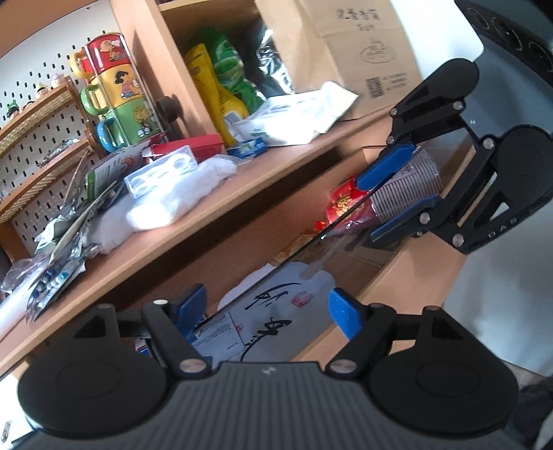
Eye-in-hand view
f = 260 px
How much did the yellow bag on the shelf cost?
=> The photo doesn't show what the yellow bag cost, so I can't tell.
Compute the depth of the spot located at 242,193 in camera coordinates. I need it in inches. Roughly is fine. Tell me briefly.
=> Approximately 10 in.
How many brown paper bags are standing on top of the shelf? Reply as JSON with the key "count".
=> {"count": 1}
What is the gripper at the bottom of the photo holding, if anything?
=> It doesn't appear to be holding anything, as its blue-tipped fingers are apart.
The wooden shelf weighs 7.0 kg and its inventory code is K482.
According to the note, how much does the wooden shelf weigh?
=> 7.0 kg
Depth to the white pouch located at 294,114, please. I need it in inches. Roughly is fine. Tell me briefly.
=> About 12 in from the camera.
Work out how far the spot located at 200,145 is from the camera's viewpoint. I need it in inches. Roughly is fine. Tell me briefly.
=> The depth is 12 in.
